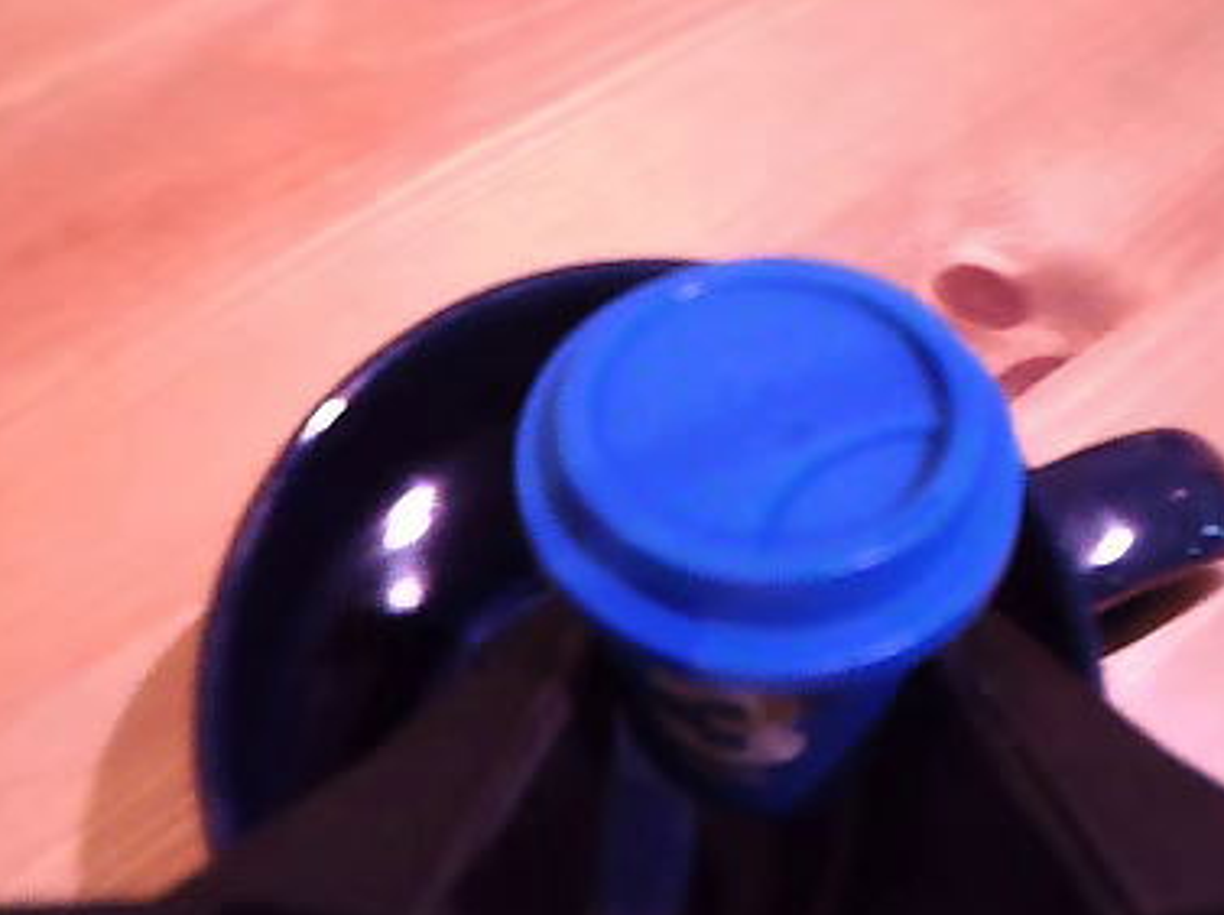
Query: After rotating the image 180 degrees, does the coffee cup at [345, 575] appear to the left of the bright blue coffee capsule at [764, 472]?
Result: no
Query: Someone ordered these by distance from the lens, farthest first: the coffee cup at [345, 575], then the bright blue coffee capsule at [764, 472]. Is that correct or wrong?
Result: correct
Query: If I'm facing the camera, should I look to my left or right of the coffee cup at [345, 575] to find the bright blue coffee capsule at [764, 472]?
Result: left
